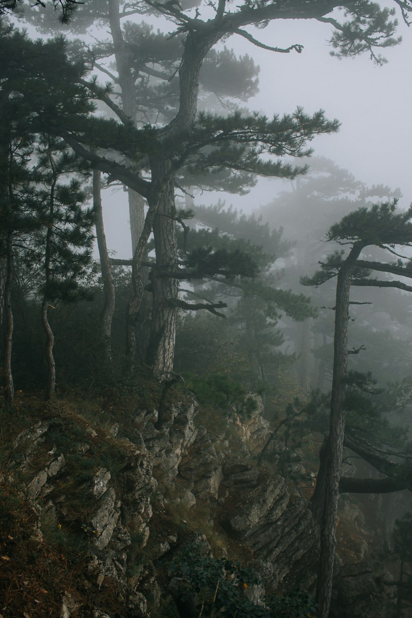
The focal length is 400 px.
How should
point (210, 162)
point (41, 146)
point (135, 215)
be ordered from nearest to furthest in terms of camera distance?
point (41, 146), point (210, 162), point (135, 215)

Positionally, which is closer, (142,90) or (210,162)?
(210,162)

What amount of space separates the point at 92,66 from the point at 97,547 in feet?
42.7

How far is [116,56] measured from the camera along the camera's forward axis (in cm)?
1960

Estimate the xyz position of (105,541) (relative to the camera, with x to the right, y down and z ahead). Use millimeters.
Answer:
(-1387, 3206, 5636)

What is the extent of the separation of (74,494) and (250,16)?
48.7ft

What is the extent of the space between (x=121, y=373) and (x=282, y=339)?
13512 mm

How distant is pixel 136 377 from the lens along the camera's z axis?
10257 mm

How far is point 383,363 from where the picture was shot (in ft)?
87.9

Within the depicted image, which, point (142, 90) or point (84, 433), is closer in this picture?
point (84, 433)

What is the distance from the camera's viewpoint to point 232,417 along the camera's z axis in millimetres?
12473

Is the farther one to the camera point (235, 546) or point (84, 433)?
point (235, 546)

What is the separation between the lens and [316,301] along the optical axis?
3306 cm

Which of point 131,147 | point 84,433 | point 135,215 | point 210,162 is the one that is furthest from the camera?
point 135,215

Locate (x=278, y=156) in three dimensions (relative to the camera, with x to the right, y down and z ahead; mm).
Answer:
(2355, -4918, 12860)

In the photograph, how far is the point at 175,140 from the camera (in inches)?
490

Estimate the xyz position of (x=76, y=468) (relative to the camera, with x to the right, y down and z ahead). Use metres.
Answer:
(-1.93, 2.36, 6.04)

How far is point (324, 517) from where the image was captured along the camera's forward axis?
9.95m

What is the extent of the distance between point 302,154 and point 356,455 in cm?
1534

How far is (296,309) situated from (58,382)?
8.47 meters

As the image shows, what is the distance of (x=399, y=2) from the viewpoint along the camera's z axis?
40.6ft

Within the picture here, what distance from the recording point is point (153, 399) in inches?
390

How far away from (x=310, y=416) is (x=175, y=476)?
755cm
